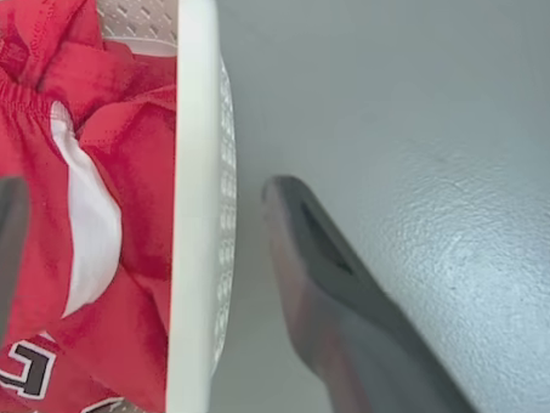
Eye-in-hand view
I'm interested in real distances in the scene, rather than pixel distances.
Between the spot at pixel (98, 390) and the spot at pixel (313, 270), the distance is 15.7 cm.
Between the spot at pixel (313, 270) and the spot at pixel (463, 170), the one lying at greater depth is the spot at pixel (463, 170).
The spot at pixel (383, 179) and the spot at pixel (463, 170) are 3.0 cm apart.
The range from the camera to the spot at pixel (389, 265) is 26.2 cm.
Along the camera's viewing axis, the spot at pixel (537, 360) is 25.6 cm out.
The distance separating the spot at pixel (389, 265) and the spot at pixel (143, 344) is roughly 10.9 cm.
